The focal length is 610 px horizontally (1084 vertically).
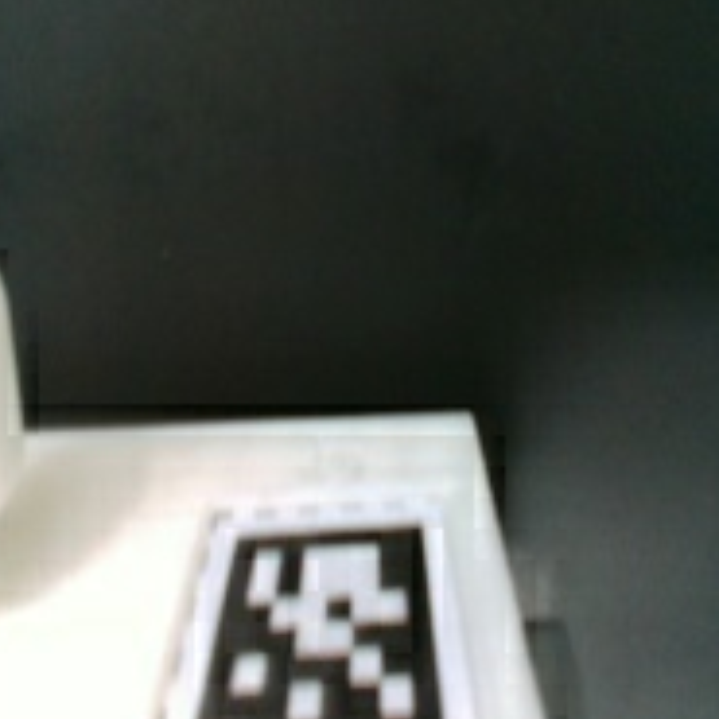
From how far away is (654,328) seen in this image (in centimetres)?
9.0

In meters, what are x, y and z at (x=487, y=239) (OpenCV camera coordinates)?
(0.019, -0.010, 0.088)

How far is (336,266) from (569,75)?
0.036m

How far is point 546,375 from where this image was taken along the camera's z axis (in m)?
0.091

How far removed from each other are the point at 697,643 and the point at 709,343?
2.9cm

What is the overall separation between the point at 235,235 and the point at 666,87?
62 millimetres

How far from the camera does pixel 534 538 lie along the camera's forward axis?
96 millimetres

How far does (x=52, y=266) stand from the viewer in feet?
0.295

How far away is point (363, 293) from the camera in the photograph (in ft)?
0.294

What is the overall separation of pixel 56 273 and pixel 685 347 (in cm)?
9.2

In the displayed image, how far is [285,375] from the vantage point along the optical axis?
9.2cm

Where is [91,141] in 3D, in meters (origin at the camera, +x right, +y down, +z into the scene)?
(-0.037, -0.017, 0.087)

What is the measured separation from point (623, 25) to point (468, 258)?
0.028m

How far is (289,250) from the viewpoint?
0.292ft

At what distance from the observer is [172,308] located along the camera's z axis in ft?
0.298

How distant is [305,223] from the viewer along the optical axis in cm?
8.8

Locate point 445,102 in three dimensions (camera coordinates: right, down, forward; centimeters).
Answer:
(1.2, -2.0, 8.5)
